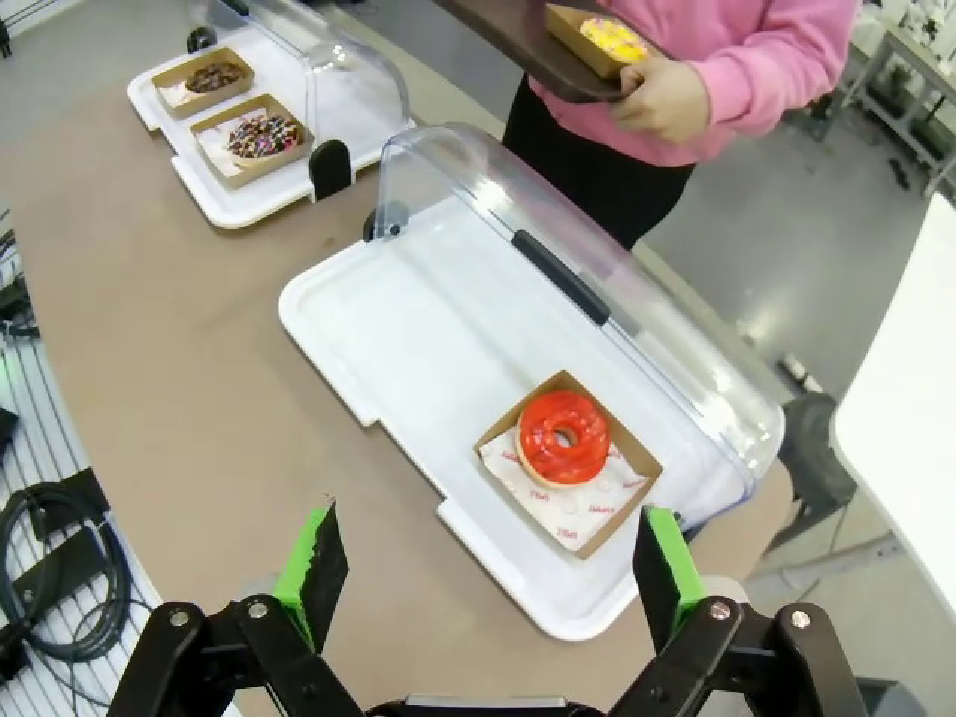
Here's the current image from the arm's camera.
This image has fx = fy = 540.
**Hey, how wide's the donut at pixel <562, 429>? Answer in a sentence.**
It measures about 3.6 inches.

